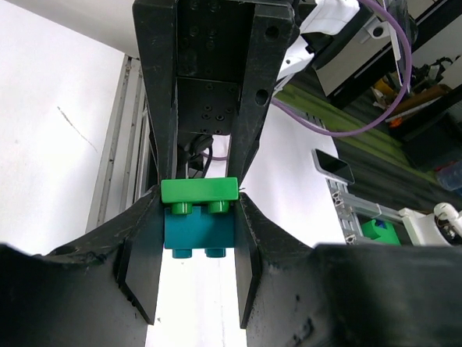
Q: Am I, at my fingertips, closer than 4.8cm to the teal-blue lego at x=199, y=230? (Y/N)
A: Y.
